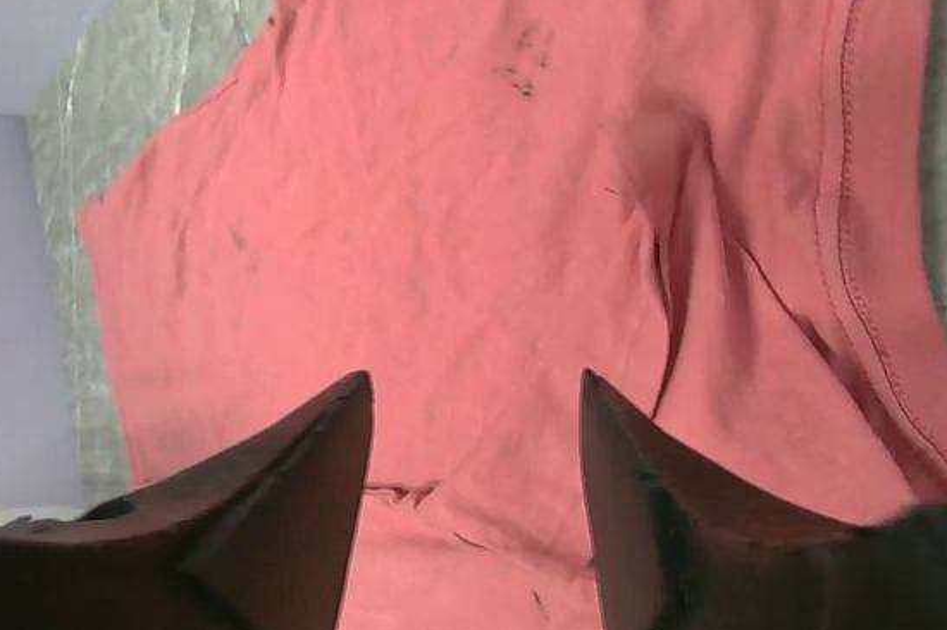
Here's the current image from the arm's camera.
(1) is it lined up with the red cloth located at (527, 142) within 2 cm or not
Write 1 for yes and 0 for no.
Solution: 0
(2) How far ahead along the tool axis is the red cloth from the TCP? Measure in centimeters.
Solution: Around 14.2 cm to go.
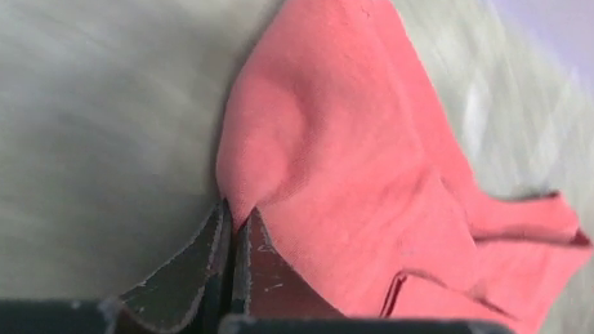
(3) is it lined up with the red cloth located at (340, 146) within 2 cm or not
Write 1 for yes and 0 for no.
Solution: 0
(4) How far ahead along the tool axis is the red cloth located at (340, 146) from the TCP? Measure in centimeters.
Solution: Around 2.8 cm to go.
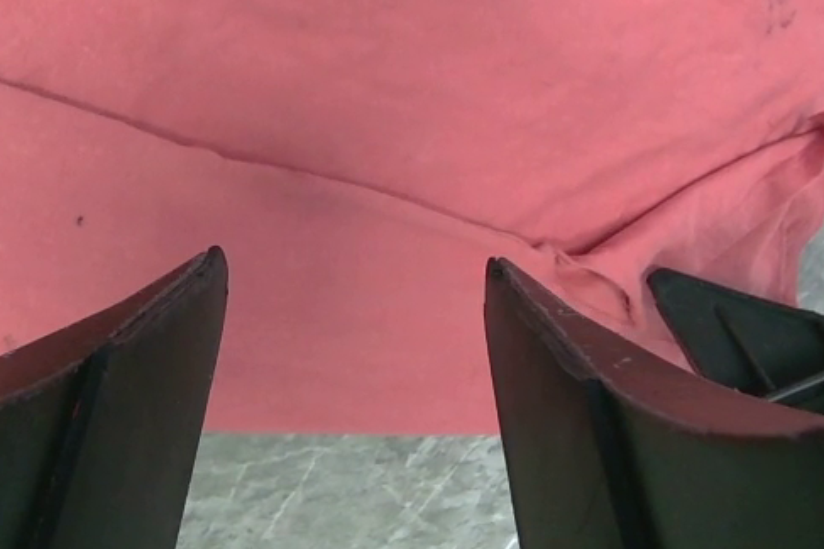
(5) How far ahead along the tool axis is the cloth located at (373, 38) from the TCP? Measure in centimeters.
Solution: Around 14.4 cm to go.
